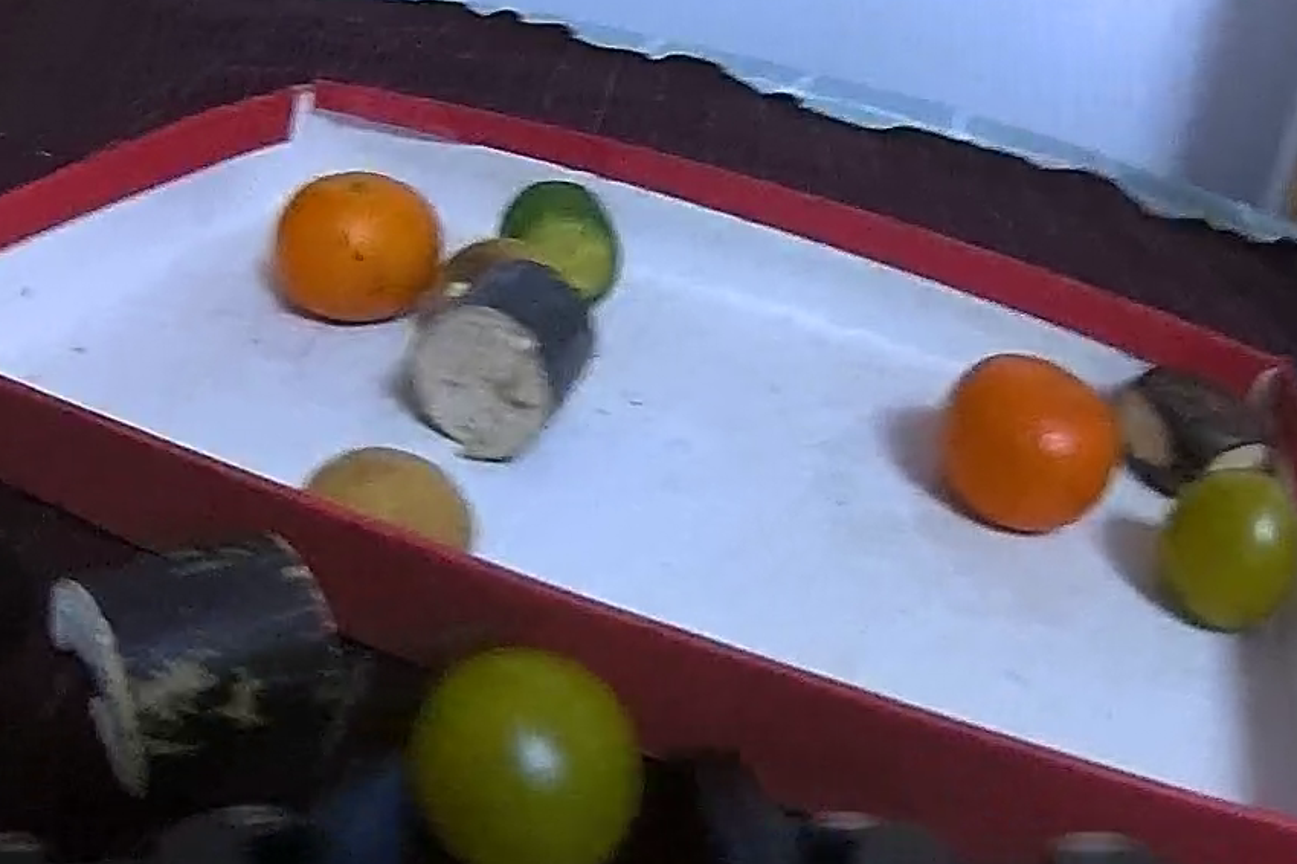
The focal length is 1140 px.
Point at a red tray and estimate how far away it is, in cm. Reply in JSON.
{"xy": [901, 745], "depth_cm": 14.4}
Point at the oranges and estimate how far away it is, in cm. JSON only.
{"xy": [359, 245], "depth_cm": 26.6}
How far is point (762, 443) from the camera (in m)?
0.255
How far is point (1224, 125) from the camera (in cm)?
69.6
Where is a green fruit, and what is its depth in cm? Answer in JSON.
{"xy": [530, 768], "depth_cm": 12.5}
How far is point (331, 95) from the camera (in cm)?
34.0
